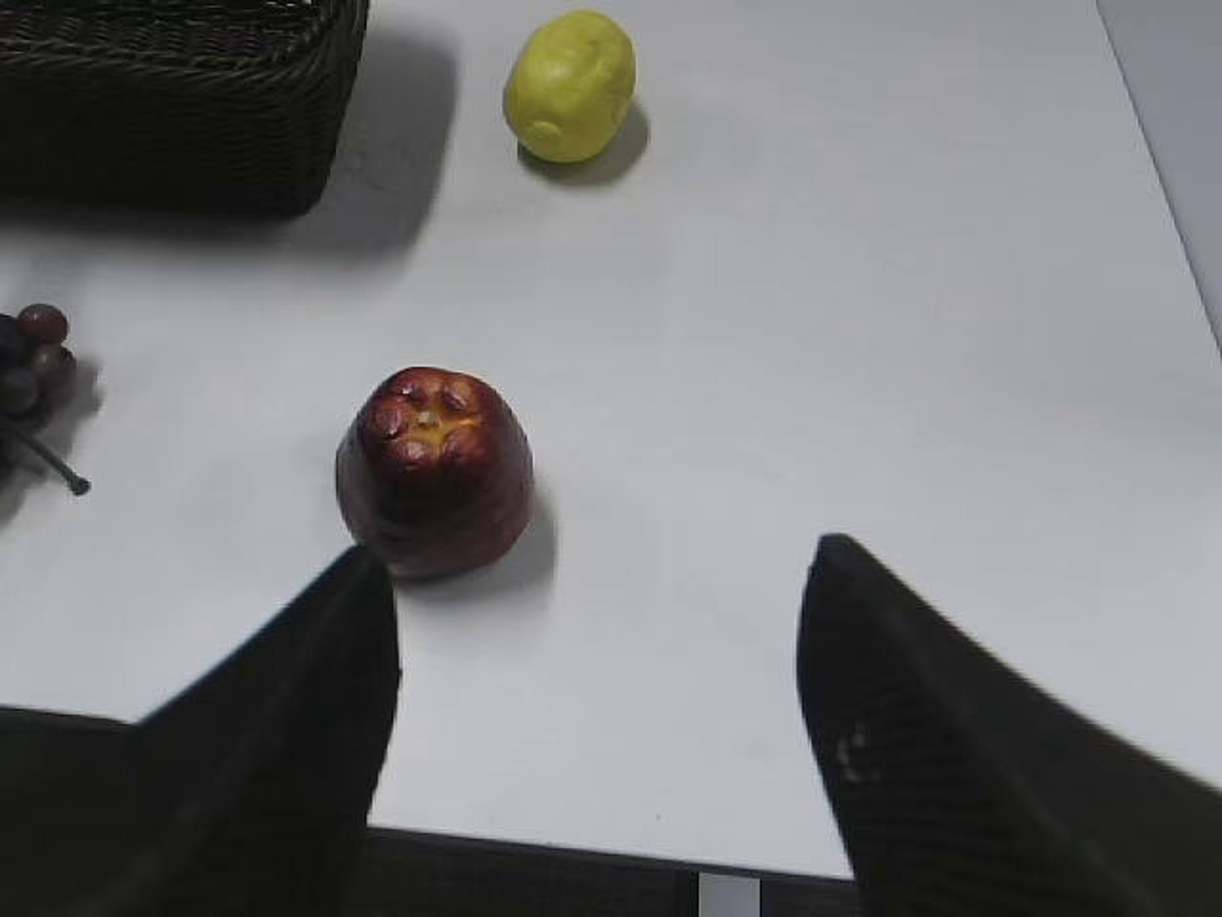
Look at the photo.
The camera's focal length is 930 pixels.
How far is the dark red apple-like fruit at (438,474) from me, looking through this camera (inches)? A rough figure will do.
Roughly 13 in.

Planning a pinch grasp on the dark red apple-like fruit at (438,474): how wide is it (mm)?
About 72 mm, judging by the image.

